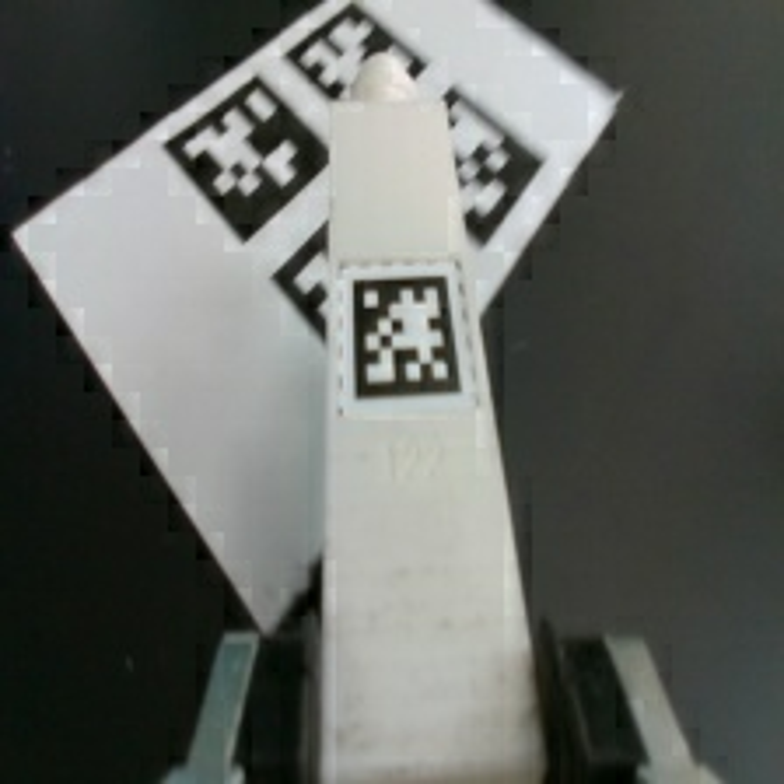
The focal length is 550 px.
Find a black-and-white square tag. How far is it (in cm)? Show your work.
Position in the image: (250, 152)
Edges: (211, 109), (289, 200)
Apparent span = sqrt((289 - 211)^2 + (200 - 109)^2) = 120 px
Physical span: about 4.6 cm
Distance = focal length * physical span / apparent span = 550 * 4.6 / 120 = 21.1 cm
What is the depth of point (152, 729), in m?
0.128
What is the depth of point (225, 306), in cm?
18.2
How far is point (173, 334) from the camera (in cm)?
17.5
